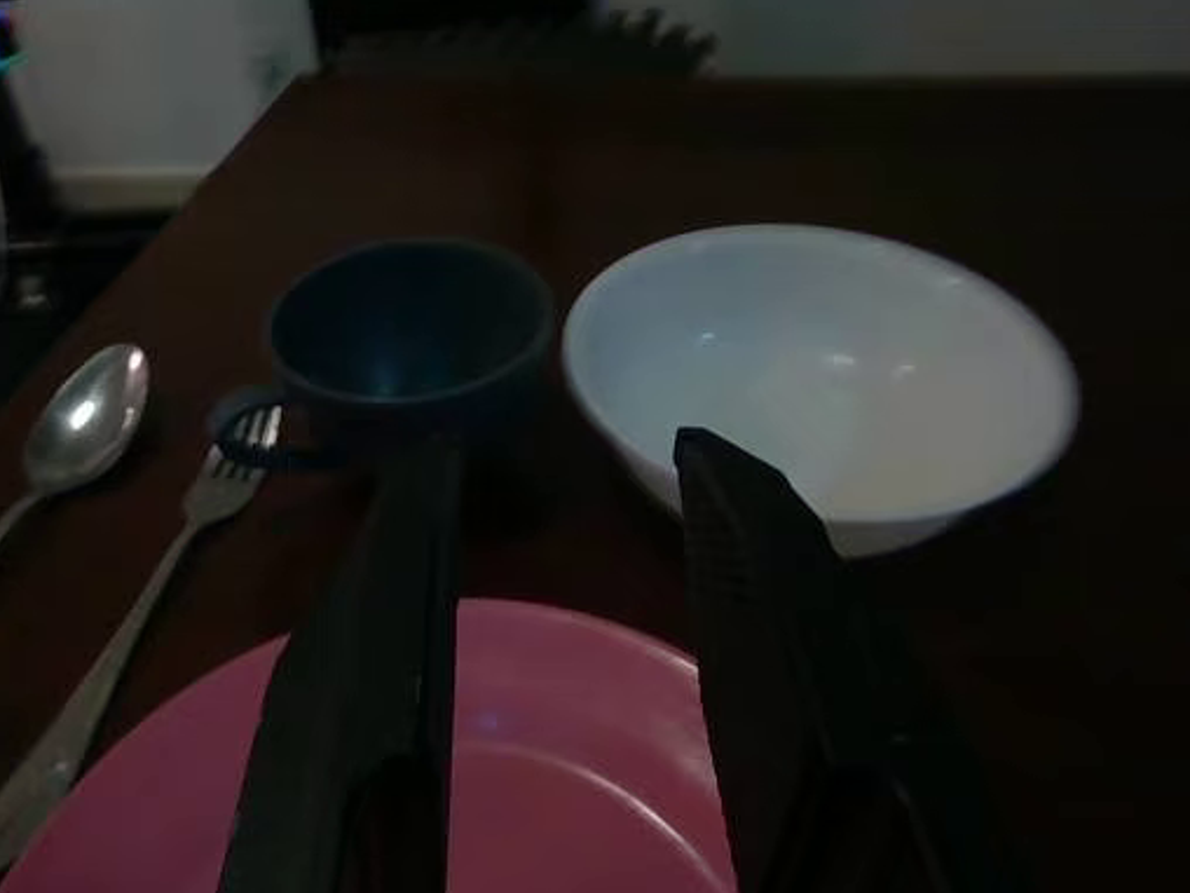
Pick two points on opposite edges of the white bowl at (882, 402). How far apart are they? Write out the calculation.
Physical span ≈ 15.7 cm
Edges: (571, 317), (1059, 451)
Span in the image = sqrt((1059 - 571)^2 + (451 - 317)^2) = 506 px
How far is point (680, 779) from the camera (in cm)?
24.2
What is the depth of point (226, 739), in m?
0.264
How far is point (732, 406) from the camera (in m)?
0.352
